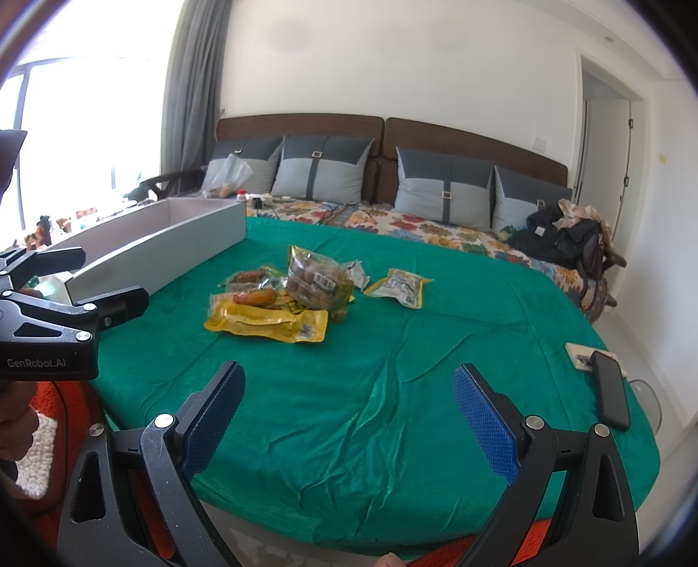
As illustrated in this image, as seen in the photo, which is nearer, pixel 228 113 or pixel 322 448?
pixel 322 448

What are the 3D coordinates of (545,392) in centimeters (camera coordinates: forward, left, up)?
(27.2, -26.5, -14.4)

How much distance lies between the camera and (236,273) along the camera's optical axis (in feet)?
1.436

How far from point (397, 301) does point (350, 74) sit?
5.654 feet

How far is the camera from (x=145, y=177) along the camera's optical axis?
5.332 feet

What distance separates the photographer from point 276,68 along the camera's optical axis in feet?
4.829

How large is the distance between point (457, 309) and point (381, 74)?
1.689 meters

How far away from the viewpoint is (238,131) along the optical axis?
1647mm

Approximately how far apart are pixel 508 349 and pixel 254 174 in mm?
1634

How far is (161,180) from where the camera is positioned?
1.427 metres

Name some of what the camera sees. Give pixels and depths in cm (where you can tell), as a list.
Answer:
- separate packet [400,288]: 44.9 cm
- black phone [611,395]
- yellow corn packet [266,323]: 32.5 cm

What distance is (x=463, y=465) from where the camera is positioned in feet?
0.622

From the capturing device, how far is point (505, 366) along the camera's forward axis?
0.319 meters

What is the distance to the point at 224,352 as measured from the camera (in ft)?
0.960

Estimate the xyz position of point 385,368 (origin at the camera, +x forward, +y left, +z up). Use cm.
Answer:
(30.5, -4.3, -9.9)

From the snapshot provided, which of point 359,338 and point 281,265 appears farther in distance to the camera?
point 281,265

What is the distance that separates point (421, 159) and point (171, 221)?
1287 mm

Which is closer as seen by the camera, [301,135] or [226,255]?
[226,255]
